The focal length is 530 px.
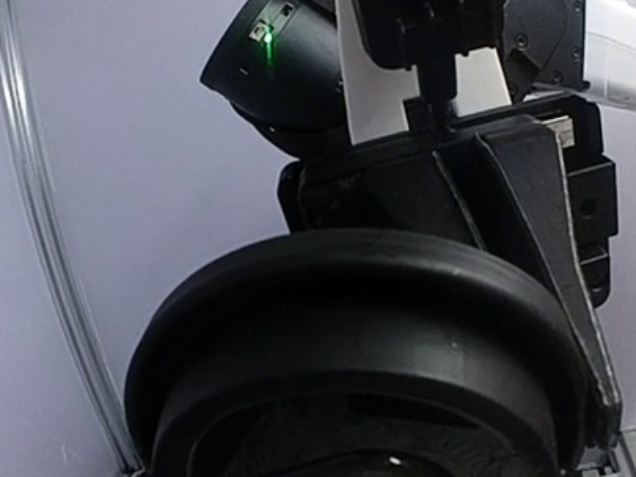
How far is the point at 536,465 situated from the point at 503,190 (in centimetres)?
6.5

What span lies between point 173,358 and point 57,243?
0.732 m

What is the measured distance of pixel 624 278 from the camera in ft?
1.787

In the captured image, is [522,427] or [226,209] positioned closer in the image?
[522,427]

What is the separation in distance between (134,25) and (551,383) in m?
0.667

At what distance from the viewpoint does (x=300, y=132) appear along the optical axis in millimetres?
216

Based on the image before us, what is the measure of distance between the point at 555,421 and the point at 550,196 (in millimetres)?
54

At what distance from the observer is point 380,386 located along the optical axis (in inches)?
2.64

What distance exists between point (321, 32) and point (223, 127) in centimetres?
43.3

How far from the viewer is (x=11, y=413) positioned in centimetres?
60.3

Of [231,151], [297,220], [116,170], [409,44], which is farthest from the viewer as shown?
[116,170]

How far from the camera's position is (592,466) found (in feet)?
1.875

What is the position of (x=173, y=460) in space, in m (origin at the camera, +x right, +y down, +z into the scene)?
(-0.024, 0.036, 0.078)

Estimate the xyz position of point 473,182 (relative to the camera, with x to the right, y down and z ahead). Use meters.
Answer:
(0.039, -0.014, 0.130)

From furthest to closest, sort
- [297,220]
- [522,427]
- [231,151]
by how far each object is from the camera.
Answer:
1. [231,151]
2. [297,220]
3. [522,427]

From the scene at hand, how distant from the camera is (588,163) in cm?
15.1

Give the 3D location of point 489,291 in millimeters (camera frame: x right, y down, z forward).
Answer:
(24, 7, 72)

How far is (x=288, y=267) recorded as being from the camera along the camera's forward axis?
0.243ft

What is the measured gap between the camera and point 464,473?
76 millimetres

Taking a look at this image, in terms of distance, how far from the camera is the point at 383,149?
14.1cm

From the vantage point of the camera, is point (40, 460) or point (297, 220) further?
point (40, 460)

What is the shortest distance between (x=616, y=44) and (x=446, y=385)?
0.233 meters

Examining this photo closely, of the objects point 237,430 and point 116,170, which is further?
point 116,170
